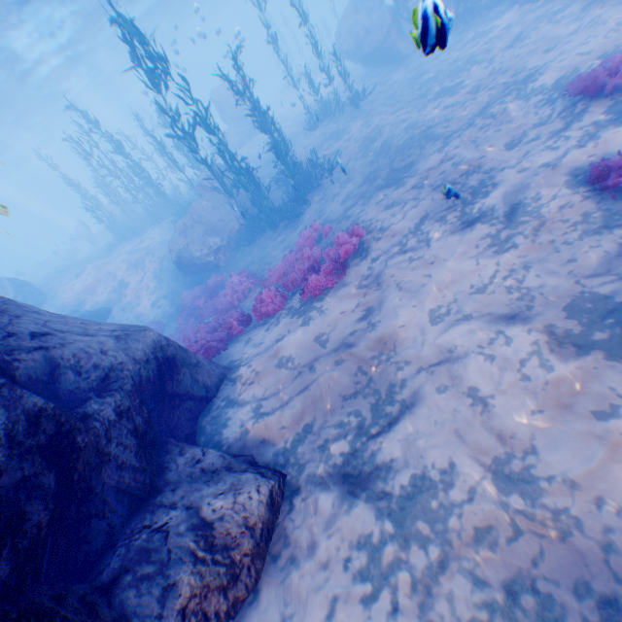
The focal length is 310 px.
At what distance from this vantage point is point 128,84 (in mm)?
53938

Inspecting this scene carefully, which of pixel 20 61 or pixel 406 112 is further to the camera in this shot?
pixel 20 61

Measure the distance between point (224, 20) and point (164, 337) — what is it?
82242mm

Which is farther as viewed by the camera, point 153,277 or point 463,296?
point 153,277

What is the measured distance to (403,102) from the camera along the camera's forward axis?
44.4ft

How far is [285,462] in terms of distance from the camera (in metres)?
4.62

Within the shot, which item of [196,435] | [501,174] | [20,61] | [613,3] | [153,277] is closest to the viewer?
[196,435]

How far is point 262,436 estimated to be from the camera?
5.08 meters

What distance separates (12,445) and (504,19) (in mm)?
21228

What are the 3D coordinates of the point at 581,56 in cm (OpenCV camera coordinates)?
(729, -684, 838)

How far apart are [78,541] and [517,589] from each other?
4380 mm

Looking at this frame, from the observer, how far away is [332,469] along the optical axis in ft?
14.1

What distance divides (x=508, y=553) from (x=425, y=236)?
18.0ft

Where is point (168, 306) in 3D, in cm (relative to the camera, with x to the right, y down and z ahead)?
(-765, -23, 1670)

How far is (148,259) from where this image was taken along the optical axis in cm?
1903

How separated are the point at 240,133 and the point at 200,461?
29496mm

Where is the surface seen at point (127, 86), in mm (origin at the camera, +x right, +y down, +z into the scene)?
(-32270, -39631, 54781)

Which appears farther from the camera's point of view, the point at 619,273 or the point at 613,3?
the point at 613,3

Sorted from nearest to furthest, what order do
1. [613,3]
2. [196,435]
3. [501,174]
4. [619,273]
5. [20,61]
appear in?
[619,273] → [196,435] → [501,174] → [613,3] → [20,61]

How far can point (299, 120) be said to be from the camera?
22.4 metres

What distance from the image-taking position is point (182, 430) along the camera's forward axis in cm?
544

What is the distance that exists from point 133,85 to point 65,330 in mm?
73251

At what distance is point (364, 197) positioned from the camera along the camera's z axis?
1030 centimetres
